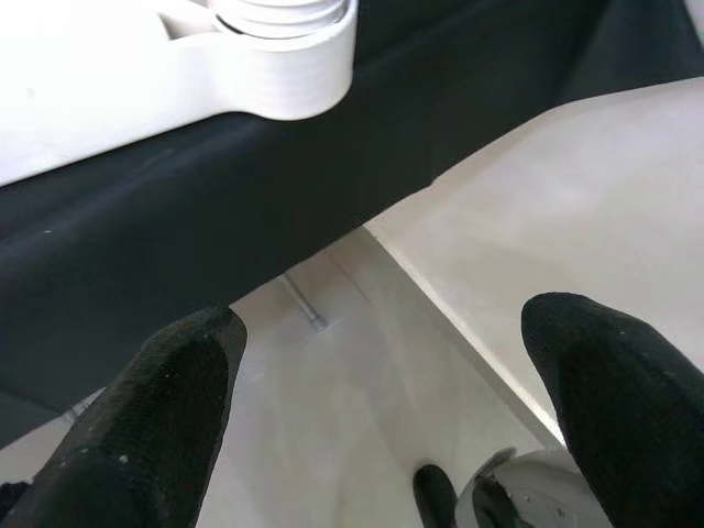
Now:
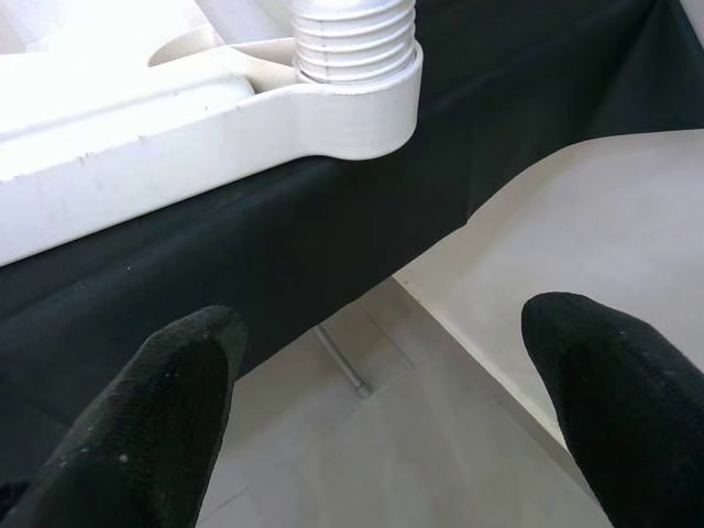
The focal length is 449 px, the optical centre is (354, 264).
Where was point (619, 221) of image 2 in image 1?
[573, 165]
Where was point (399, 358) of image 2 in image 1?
[354, 293]
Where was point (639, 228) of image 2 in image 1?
[590, 172]
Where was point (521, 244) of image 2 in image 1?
[479, 185]
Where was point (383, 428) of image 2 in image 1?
[337, 358]
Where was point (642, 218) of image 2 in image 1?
[594, 162]
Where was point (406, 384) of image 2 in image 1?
[360, 318]
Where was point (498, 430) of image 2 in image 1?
[444, 361]
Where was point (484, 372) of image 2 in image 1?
[434, 308]
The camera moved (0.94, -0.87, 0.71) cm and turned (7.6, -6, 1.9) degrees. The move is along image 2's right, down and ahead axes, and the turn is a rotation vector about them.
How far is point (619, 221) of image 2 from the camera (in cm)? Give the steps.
Same point in image 1: (573, 165)
Lens distortion: small
Without the rotation = (573, 165) rotated by (-7.6, 6, -1.9) degrees = (626, 214)
Disparity in x = 626 - 619 = 7 px, too small to triangulate
Depth by eye ≈ 42.4 cm
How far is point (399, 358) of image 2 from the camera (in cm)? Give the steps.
Same point in image 1: (354, 293)
Lens distortion: small
Without the rotation = (354, 293) rotated by (-7.6, 6, -1.9) degrees = (404, 353)
Disparity in x = 404 - 399 = 5 px, too small to triangulate
Depth by eye ≈ 87.0 cm
